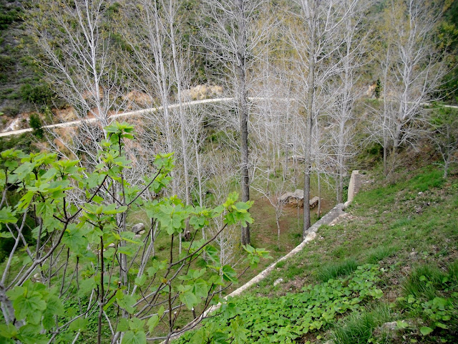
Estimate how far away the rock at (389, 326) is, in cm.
240.2
